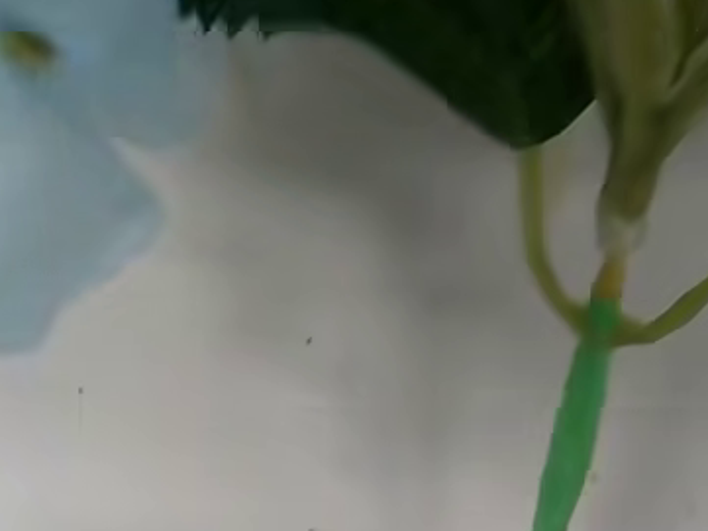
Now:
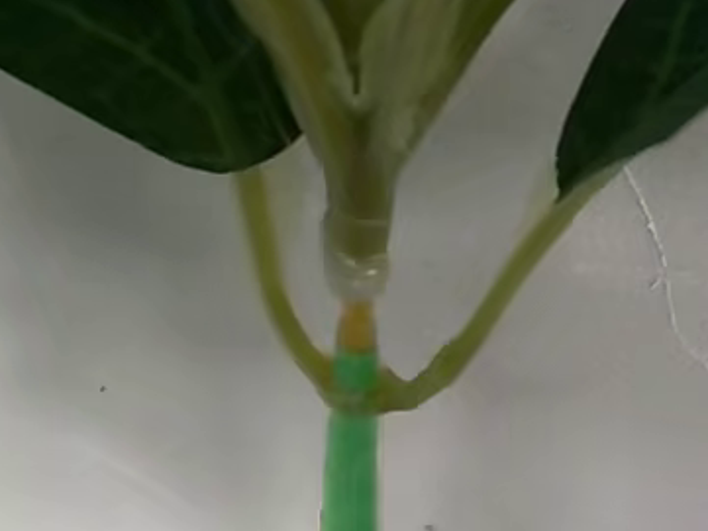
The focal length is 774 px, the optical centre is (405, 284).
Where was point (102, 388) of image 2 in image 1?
[310, 341]
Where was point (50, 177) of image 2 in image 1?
[286, 156]
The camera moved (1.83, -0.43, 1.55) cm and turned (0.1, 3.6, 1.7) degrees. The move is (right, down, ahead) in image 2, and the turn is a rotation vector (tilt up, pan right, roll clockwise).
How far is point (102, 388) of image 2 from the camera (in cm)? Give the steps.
Match in image 1: (310, 341)
Lens distortion: small
With the camera's turn undone = (310, 341) rotated by (-0.1, -3.6, -1.7) degrees = (262, 346)
Disparity in x = 262 − 102 = 160 px
Pixels from centre = 262 − 405 = -143 px
Depth = (focal length × move right − pixels from centre × move ahead) / disparity = (774 × 1.83 − (-143) × 1.55) / 160 = (1416.42 − (-221.65)) / 160 = 1638.07 / 160 = 10.2 cm
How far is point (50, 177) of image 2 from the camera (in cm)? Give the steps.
Match in image 1: (286, 156)
Lens distortion: small
With the camera's turn undone = (286, 156) rotated by (-0.1, -3.6, -1.7) degrees = (232, 160)
Disparity in x = 232 − 50 = 182 px
Pixels from centre = 232 − 405 = -173 px
Depth = (focal length × move right − pixels from centre × move ahead) / disparity = (774 × 1.83 − (-173) × 1.55) / 182 = (1416.42 − (-268.15)) / 182 = 1684.57 / 182 = 9.3 cm
